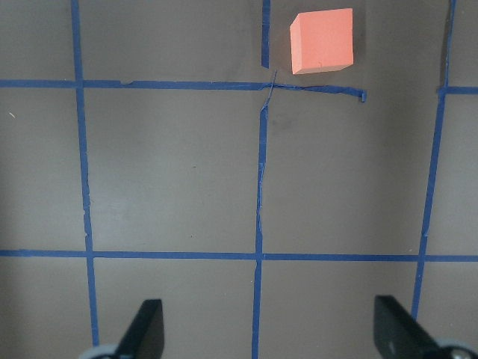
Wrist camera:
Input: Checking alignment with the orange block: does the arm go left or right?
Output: right
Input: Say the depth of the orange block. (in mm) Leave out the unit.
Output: 390
